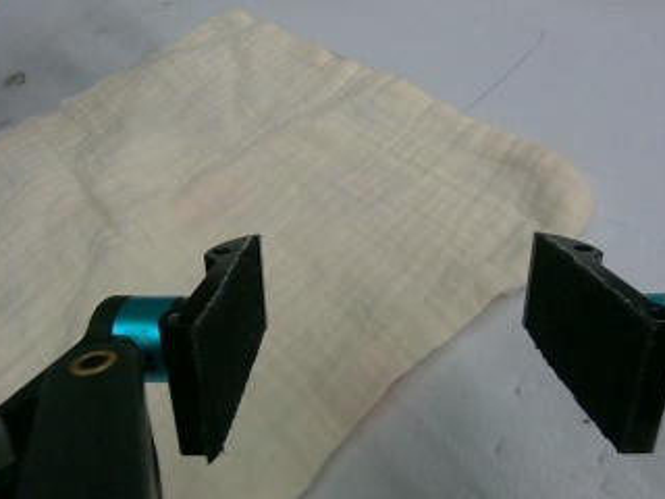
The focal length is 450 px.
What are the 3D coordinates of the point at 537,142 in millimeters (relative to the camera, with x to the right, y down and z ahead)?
(92, -48, 199)

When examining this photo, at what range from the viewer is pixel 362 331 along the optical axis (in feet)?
0.543

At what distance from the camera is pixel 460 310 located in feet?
0.531

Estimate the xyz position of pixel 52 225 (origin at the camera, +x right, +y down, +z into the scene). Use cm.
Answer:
(-14.4, -1.2, 23.7)

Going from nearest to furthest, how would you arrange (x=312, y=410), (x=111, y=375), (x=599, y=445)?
(x=111, y=375)
(x=599, y=445)
(x=312, y=410)

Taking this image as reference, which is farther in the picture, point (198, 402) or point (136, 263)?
point (136, 263)

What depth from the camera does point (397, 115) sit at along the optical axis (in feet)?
0.751

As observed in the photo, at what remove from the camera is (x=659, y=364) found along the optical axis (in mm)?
63

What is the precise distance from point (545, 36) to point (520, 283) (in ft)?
0.518

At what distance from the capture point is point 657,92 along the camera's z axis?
201 millimetres

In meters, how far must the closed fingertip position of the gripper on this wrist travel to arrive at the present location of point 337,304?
0.065

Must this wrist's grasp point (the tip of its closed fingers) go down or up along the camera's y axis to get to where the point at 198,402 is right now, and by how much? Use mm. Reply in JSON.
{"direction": "down", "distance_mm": 17}

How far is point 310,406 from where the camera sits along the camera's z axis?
0.154m

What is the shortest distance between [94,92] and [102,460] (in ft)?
1.040

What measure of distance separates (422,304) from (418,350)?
18 millimetres

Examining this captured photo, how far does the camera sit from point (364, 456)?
5.57 inches

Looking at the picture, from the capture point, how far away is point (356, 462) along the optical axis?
0.463 feet

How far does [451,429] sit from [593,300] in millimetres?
79

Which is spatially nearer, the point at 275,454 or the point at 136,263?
the point at 275,454

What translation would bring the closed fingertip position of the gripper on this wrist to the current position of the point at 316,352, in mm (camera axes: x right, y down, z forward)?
(-18, 31, 53)

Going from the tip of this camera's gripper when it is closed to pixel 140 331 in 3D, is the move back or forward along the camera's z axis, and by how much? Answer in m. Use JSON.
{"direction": "back", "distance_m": 0.037}

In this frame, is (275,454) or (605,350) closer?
(605,350)

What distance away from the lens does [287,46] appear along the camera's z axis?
28.9 centimetres

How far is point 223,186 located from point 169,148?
0.169ft

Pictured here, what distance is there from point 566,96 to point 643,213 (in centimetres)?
7.4

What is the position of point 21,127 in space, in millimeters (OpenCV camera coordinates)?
(-203, -80, 301)

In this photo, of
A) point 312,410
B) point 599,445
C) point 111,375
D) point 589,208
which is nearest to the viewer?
point 111,375
